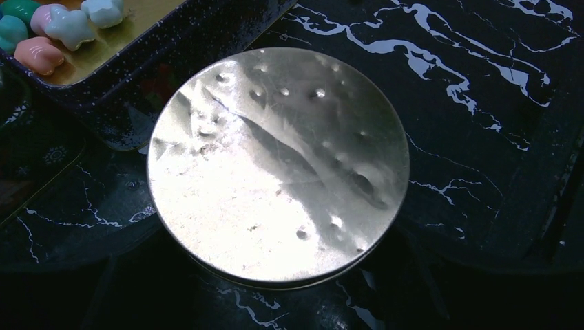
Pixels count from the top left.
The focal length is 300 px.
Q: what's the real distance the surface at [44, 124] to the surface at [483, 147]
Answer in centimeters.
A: They're about 23cm apart.
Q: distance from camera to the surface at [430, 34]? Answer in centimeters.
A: Maybe 20cm.
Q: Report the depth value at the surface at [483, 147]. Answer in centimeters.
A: Around 17cm.
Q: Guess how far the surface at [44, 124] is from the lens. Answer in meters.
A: I'd say 0.13m.
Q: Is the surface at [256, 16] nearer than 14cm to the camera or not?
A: no
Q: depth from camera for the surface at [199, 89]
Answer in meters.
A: Depth: 0.10m.
